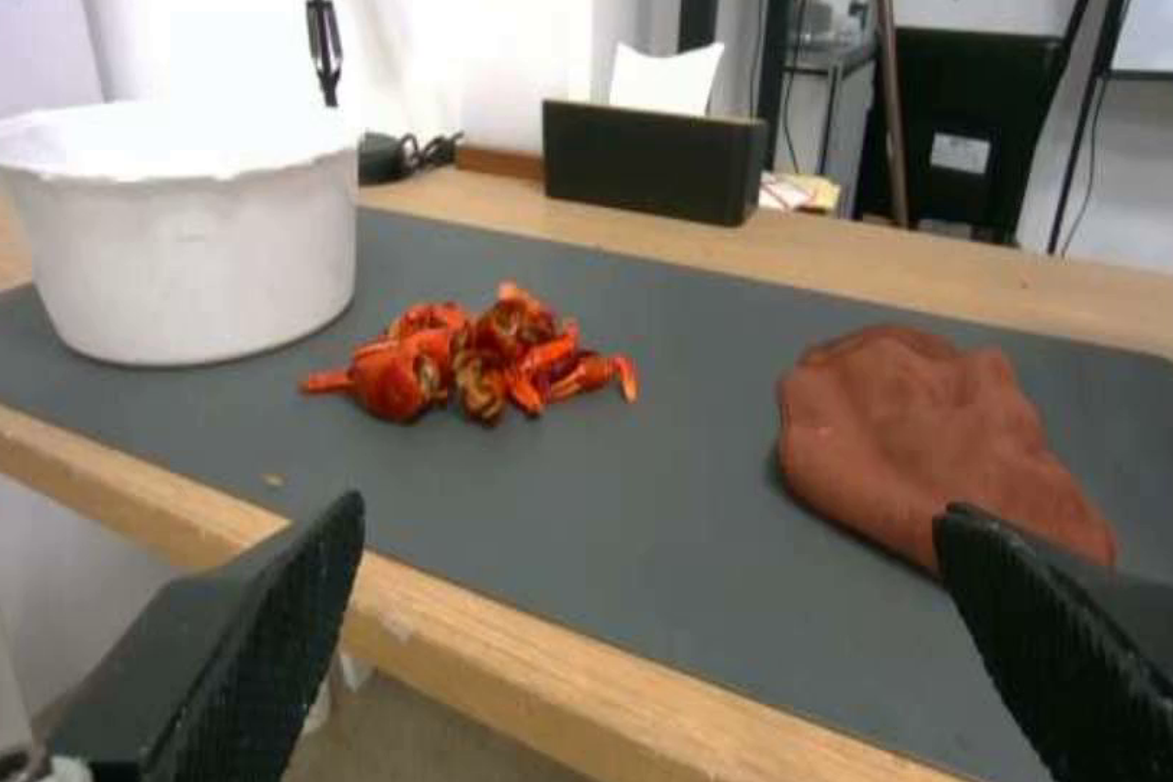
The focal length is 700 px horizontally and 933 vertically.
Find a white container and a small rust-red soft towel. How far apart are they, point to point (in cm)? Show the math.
White container: pixel (189, 230), depth: about 39.3 cm
Small rust-red soft towel: pixel (905, 424), depth: about 36.1 cm
Gap in the image plane: about 39.7 cm
Depth gap = 39.3 - 36.1 = 3.2 cm
Distance = sqrt(gap in the image plane^2 + depth gap^2) = sqrt(39.7^2 + 3.2^2) = 39.8 cm
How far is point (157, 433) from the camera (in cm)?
37.4
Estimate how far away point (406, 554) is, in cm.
30.1
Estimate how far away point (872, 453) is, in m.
0.36
